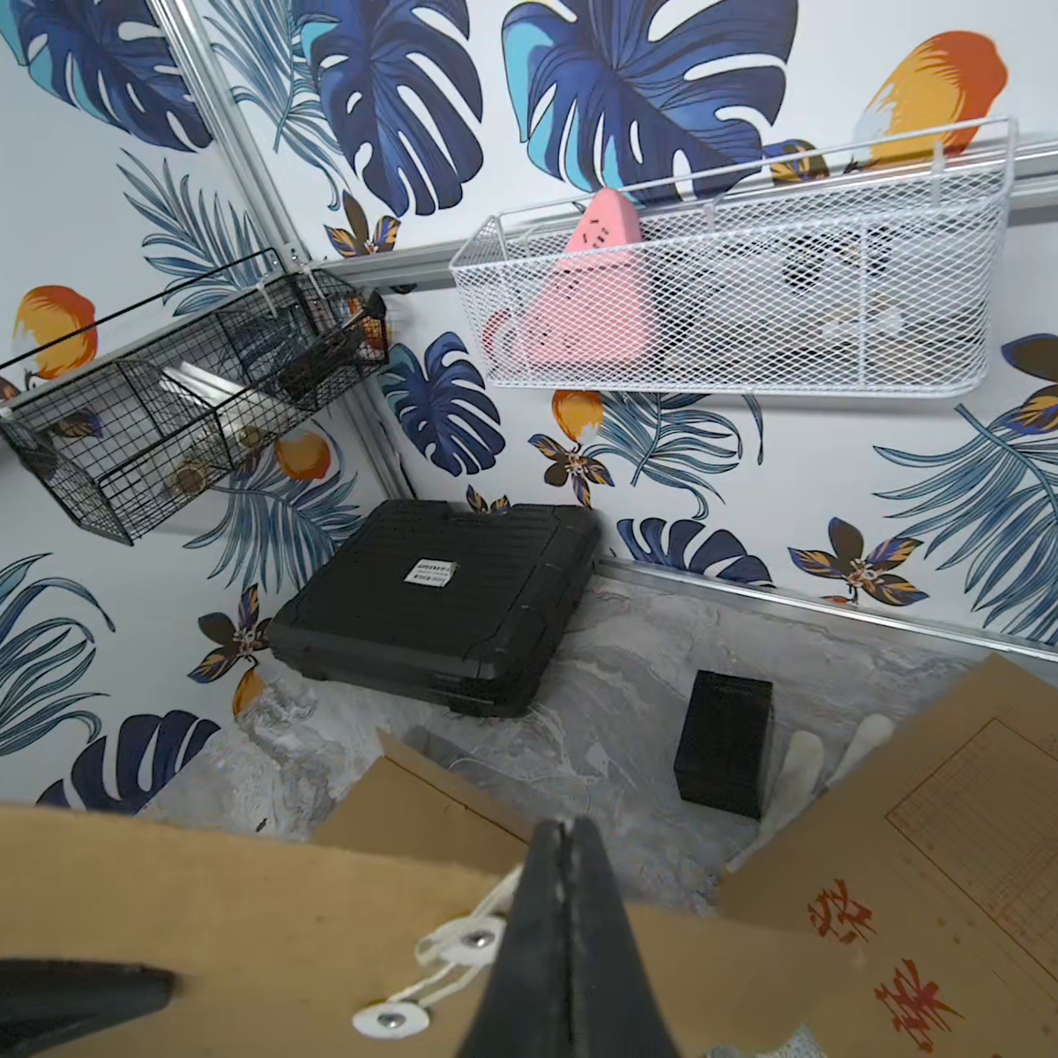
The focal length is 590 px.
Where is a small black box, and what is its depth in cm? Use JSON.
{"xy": [723, 736], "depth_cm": 51.4}
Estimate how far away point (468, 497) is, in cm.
95.5
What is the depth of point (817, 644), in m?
0.619
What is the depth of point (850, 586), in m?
0.657
